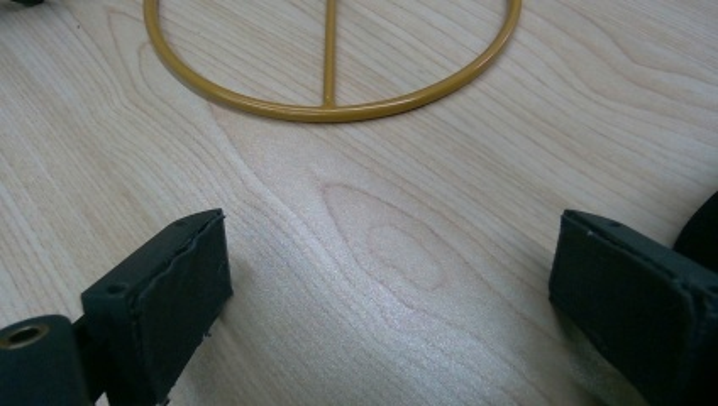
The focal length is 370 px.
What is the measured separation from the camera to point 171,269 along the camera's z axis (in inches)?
2.51

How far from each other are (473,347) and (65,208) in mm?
122

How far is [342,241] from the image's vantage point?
4.12 inches

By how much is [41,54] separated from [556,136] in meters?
0.191

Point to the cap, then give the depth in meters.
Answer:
(701, 229), 0.090 meters

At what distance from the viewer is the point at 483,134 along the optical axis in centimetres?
12.3

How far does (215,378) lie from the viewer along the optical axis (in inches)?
3.46

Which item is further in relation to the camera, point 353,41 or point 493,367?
point 353,41

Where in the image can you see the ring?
(331, 109)

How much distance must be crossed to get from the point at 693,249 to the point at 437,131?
0.074 m

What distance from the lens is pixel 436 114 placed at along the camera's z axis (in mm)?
126

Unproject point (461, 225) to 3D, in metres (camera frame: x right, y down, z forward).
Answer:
(0.030, 0.007, 0.107)

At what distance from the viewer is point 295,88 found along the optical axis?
131 mm

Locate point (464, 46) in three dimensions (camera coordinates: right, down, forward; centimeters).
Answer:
(4.1, -6.1, 14.2)

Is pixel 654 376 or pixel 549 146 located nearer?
pixel 654 376

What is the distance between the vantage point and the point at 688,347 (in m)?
0.055

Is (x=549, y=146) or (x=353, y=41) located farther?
(x=353, y=41)

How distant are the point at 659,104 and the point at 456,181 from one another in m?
0.083

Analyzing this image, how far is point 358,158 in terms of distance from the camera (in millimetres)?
118
